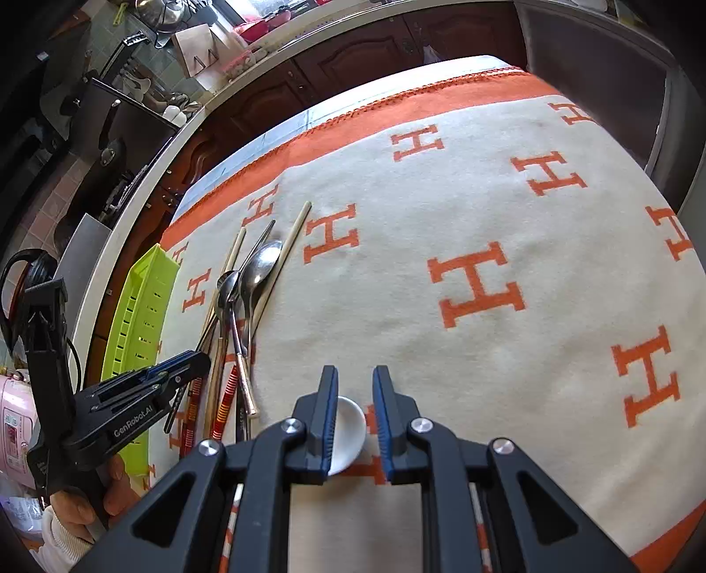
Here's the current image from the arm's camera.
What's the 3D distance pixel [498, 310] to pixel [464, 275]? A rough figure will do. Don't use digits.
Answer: Three centimetres.
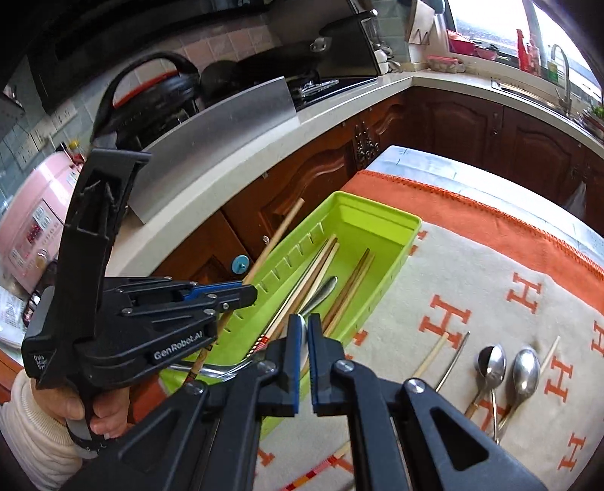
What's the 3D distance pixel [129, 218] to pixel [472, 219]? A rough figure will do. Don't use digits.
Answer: Fifty-five centimetres.
